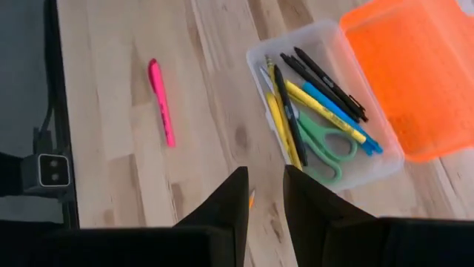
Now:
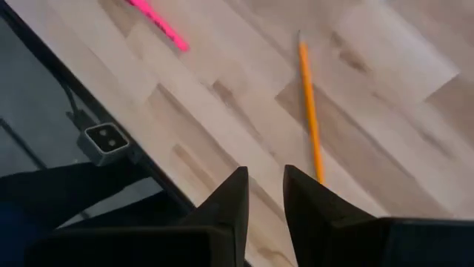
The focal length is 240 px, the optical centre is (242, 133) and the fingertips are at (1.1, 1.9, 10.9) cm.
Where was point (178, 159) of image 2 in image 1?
[102, 223]
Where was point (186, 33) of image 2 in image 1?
[178, 134]
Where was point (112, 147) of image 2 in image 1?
[52, 182]
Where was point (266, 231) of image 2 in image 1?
out of view
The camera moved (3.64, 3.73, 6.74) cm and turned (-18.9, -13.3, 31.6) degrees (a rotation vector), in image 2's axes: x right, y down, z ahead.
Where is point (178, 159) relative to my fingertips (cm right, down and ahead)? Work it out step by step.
Match in image 1: (102, 223)
Lens distortion: small
Corrected for the turn = (102, 223) rotated by (18.9, 13.3, -31.6) degrees = (212, 175)
Shift in x = 212 - 178 = 34 px
Pixels from centre = 212 - 242 = -30 px
Depth = (focal length × move right - pixels from centre × move ahead) / shift = (240 × 3.64 - (-30) × 6.74) / 34 = (873.6 - (-202.2)) / 34 = 1075.8 / 34 = 31.6 cm
Right of the camera = (x - centre x) × depth / focal length = (178 - 242) × 31.6 / 240 = -8.4 cm
Down from the camera = (y - centre y) × depth / focal length = (159 - 133) × 31.6 / 240 = 3.4 cm
From the fingertips = (right, down, depth) - fingertips = (-8.4, 3.4, 31.6) - (1.1, 1.9, 10.9) = (-9.5, 1.5, 20.7) cm
Between the fingers? no
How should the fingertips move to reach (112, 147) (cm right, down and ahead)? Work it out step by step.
Match in image 1: (52, 182)
Lens distortion: small
Corrected for the turn = (52, 182) rotated by (18.9, 13.3, -31.6) degrees = (159, 167)
Shift in x = 159 - 112 = 47 px
Pixels from centre = 159 - 242 = -83 px
Depth = (focal length × move right - pixels from centre × move ahead) / shift = (240 × 3.64 - (-83) × 6.74) / 47 = (873.6 - (-559.42)) / 47 = 1433.02 / 47 = 30.5 cm
Right of the camera ≈ -16.7 cm
Down from the camera ≈ 1.9 cm
From the fingertips = (right, down, depth) - fingertips = (-16.7, 1.9, 30.5) - (1.1, 1.9, 10.9) = (-17.8, 0.0, 19.6) cm
Between the fingers? no
